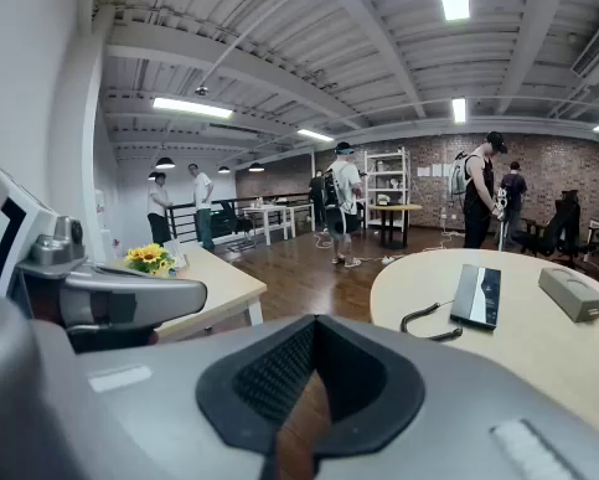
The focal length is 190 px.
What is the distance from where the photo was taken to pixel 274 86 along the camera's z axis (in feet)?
7.090

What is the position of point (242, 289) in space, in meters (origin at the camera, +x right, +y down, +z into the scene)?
(-0.201, 0.175, 0.644)

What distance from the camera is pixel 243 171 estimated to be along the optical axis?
597.3 centimetres

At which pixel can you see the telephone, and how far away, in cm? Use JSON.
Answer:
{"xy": [479, 294], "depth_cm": 35.6}

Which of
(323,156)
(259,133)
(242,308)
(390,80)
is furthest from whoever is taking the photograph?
(323,156)

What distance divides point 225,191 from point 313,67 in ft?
14.767

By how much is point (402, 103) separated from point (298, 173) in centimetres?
353.1

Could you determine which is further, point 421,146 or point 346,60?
point 421,146

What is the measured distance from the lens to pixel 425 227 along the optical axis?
4.029 meters

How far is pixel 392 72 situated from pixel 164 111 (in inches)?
158.78

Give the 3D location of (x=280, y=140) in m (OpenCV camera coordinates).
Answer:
(-0.608, -2.980, 5.178)

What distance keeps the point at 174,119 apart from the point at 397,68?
3900 millimetres

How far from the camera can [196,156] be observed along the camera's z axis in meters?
5.068

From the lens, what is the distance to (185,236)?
162.19 inches

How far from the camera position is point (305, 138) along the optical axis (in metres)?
5.198

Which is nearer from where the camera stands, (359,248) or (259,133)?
(359,248)

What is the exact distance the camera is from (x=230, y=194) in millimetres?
5766

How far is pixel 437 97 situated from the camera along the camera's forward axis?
2.497 metres
